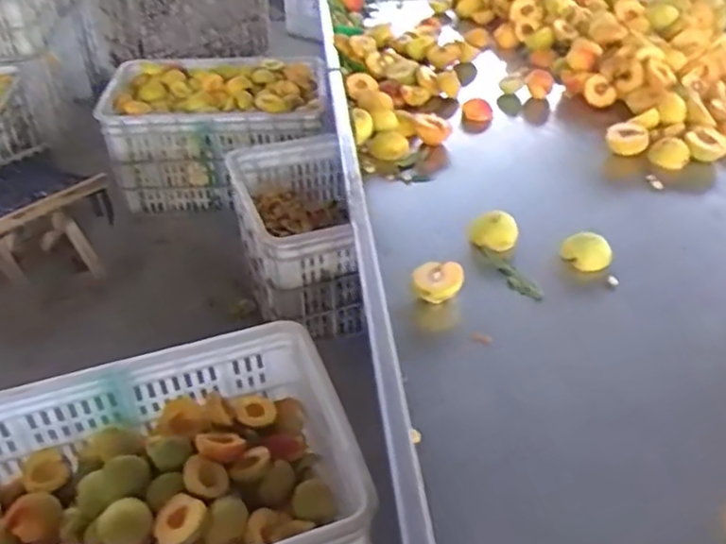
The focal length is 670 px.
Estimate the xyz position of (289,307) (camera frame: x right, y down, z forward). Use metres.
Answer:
(-0.135, 0.066, 1.237)

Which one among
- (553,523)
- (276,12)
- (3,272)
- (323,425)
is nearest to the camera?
(553,523)

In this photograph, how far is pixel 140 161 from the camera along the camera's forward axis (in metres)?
1.60

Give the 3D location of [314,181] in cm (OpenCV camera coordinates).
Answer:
(-10.7, -19.8, 146.3)

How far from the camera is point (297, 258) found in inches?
47.19

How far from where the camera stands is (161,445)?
0.93 meters

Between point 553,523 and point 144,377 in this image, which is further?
point 144,377

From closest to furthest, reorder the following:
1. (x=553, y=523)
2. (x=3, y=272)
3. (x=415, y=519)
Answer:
(x=415, y=519), (x=553, y=523), (x=3, y=272)

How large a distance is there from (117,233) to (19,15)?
69.7 centimetres

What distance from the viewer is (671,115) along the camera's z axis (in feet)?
3.78

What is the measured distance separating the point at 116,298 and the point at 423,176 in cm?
77.6

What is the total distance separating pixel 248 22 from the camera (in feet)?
7.83

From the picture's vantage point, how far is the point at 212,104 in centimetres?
169.5

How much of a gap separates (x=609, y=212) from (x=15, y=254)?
1199 mm

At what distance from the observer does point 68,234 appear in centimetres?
143.0

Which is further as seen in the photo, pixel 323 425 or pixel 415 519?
pixel 323 425

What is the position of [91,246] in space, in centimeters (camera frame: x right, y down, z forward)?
(-59.4, -5.7, 146.1)

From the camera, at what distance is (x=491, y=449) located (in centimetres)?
71.3

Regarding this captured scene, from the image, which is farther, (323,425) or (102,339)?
(102,339)

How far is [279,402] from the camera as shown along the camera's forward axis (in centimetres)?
103.4

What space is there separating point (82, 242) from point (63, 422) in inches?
24.50

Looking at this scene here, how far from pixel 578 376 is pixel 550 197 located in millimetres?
370

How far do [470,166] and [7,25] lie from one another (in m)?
1.32
